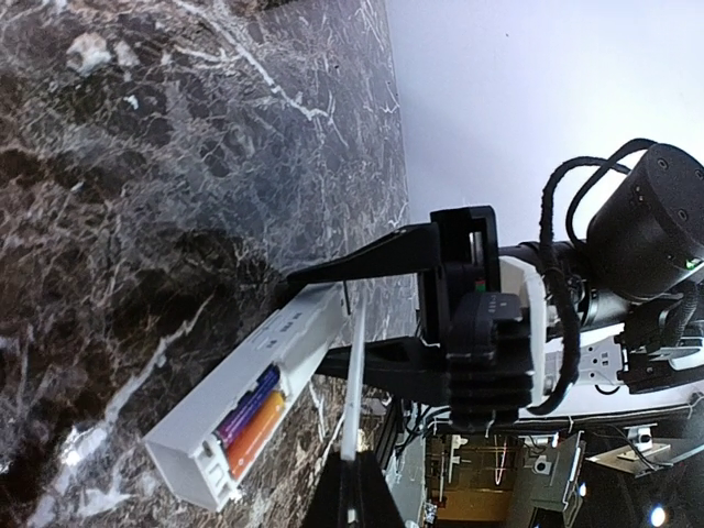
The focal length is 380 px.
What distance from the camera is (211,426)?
0.10 metres

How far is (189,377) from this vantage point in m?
0.12

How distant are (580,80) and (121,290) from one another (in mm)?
805

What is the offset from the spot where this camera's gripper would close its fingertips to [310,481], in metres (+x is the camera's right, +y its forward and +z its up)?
(-0.024, 0.128, -0.088)

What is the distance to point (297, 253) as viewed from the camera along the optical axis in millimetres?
218

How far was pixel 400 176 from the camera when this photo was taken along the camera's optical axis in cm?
59.8

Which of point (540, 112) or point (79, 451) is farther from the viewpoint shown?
point (540, 112)

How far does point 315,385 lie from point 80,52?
21.9 cm

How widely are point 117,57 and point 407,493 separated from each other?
72.4cm

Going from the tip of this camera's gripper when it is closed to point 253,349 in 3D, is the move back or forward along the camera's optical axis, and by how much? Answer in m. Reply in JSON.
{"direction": "forward", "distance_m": 0.058}

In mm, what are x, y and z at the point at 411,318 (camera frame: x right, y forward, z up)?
(120, 646, -92)

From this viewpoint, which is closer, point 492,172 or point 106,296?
point 106,296

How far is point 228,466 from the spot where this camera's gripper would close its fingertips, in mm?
41

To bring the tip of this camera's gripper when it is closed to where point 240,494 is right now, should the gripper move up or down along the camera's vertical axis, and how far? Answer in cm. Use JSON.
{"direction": "down", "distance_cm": 5.0}

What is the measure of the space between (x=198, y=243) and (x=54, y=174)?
0.210 ft

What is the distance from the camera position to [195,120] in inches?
5.13

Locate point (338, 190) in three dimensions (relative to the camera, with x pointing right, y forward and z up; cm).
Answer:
(-0.4, 29.3, 5.9)

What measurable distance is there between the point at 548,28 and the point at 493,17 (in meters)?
0.12

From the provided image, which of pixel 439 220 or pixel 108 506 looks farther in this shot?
pixel 439 220

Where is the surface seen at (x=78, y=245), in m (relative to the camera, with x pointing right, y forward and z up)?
(-0.071, 0.084, 0.005)

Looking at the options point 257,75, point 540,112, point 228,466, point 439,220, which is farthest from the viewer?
point 540,112

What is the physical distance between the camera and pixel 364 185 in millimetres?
368

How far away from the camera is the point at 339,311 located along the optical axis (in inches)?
8.23

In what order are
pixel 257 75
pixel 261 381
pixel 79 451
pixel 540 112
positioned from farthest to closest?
pixel 540 112 → pixel 257 75 → pixel 261 381 → pixel 79 451

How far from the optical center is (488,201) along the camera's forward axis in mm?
683

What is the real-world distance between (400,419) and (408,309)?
0.607 feet

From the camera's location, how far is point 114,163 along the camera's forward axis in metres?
0.10
